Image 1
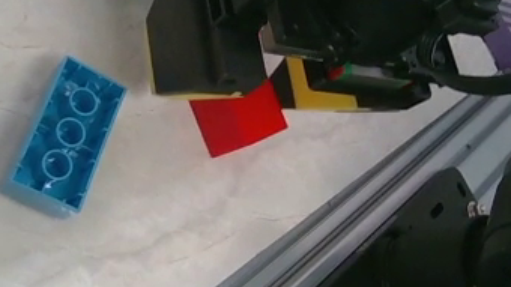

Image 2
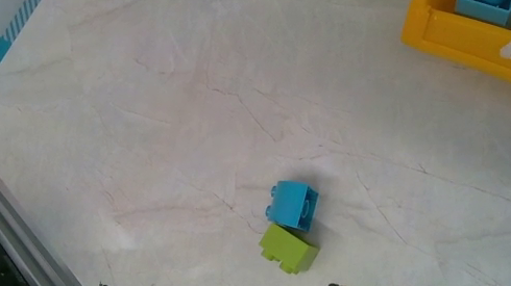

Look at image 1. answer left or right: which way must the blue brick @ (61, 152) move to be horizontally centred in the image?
Right
